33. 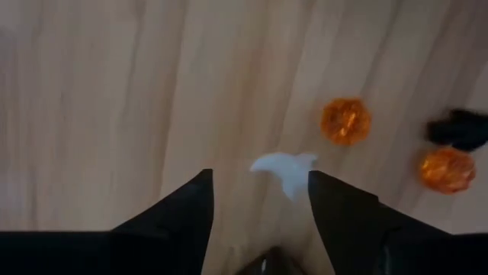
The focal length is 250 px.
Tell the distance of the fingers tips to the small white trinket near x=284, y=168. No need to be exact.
The small white trinket near x=284, y=168 sits 24 mm from the gripper's fingertips.
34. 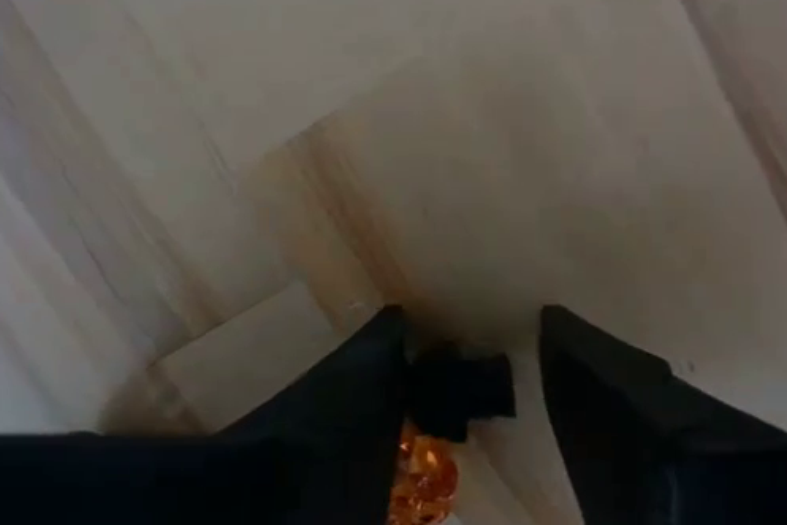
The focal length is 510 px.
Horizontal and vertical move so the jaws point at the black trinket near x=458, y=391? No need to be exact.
You point straight at the black trinket near x=458, y=391 after moving 6 mm to the left and 5 mm down.
